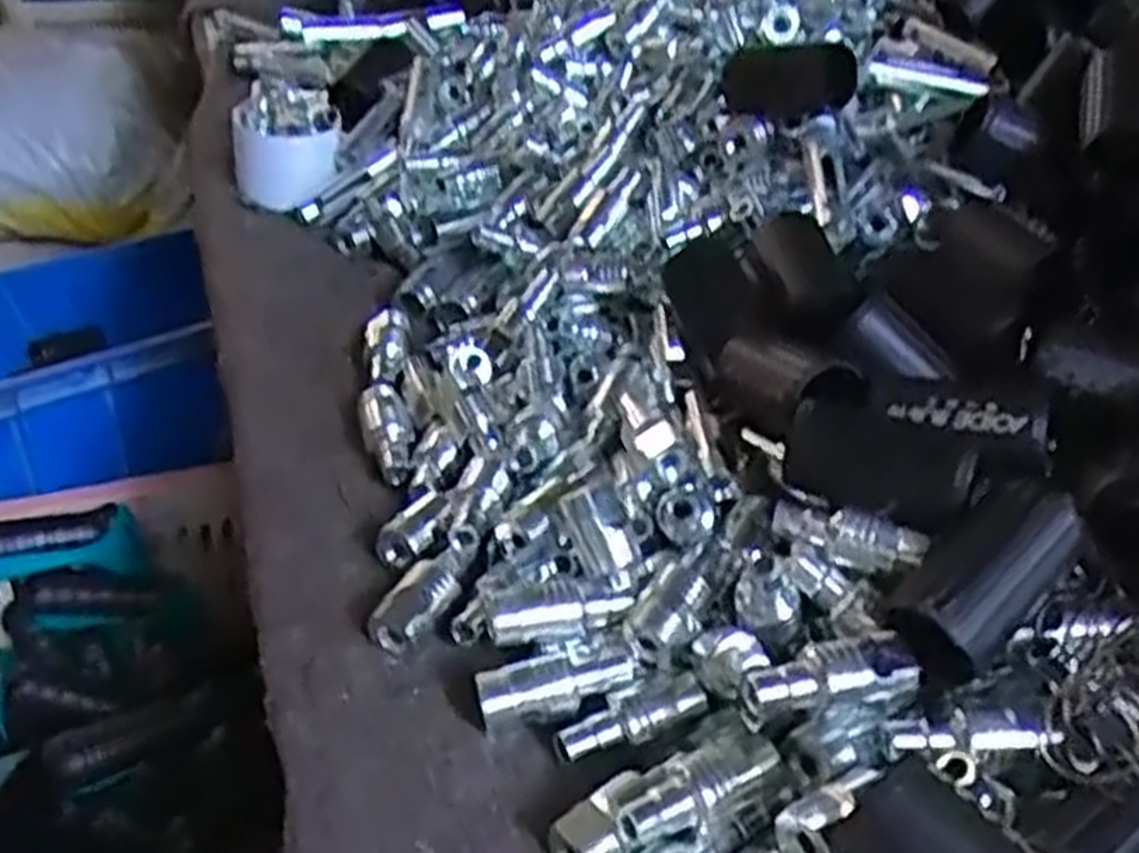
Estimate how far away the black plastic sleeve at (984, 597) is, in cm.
32.5
